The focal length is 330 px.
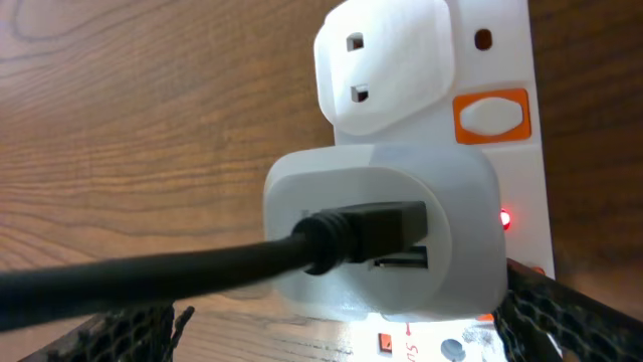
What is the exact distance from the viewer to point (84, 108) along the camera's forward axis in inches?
10.04

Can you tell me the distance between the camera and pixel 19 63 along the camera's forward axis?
1.014 feet

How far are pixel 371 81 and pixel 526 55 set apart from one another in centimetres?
4.7

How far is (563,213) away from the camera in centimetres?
11.1

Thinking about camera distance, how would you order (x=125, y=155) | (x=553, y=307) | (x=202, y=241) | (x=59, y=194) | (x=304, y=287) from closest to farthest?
(x=553, y=307), (x=304, y=287), (x=202, y=241), (x=125, y=155), (x=59, y=194)

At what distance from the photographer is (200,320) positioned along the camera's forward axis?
0.197 m

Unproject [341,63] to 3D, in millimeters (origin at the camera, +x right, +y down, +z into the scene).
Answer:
(8, -42, 118)

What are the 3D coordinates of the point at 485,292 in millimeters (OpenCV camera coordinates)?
(39, 26, 75)

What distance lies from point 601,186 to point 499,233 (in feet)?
0.201

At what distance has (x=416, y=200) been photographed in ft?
0.239

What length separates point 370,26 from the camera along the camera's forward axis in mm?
112

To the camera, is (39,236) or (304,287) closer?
(304,287)

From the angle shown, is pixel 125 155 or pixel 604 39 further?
pixel 125 155

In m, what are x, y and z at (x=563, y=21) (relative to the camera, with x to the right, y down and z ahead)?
(0.083, -0.054, 0.110)

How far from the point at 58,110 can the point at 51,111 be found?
1.2 cm

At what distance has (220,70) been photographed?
7.29 inches

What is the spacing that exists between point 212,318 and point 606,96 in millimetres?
210

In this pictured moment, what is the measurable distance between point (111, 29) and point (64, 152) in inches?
4.43

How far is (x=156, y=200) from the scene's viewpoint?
0.215 m

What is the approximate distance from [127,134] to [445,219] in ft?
0.753

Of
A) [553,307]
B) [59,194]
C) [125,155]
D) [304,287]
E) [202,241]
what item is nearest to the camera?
[553,307]

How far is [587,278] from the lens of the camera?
0.109m
